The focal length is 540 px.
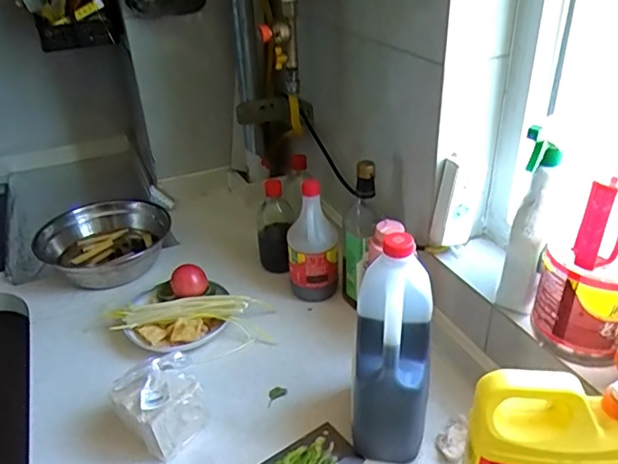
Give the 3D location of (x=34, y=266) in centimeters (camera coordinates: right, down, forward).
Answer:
(-61.5, 7.7, 120.0)

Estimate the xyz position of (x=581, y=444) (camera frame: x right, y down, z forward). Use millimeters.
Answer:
(242, 188, 475)

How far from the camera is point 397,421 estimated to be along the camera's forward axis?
0.61 meters

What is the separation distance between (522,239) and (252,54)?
778 mm

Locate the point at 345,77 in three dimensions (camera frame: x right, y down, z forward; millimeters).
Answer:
(72, -301, 1042)

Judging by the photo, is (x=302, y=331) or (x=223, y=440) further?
(x=302, y=331)

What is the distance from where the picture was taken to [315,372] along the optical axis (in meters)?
0.80

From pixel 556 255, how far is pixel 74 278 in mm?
881

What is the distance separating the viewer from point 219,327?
2.901 ft

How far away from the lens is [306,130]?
111.8cm

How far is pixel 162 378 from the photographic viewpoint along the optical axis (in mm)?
687

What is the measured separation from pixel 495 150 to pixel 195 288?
53.8cm

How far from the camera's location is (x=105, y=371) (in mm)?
835

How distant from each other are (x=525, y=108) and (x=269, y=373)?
52.6 centimetres

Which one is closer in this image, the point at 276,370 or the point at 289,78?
the point at 276,370

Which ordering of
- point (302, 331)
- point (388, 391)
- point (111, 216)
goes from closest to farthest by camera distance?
1. point (388, 391)
2. point (302, 331)
3. point (111, 216)

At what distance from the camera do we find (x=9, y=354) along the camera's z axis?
1249mm

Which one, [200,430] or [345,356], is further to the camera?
[345,356]

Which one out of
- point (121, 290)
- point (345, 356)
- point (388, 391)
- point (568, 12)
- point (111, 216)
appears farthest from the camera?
point (111, 216)

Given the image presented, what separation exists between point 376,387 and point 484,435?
0.14 metres

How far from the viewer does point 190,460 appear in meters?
0.69

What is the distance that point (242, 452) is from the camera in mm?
687

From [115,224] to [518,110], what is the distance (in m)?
1.01
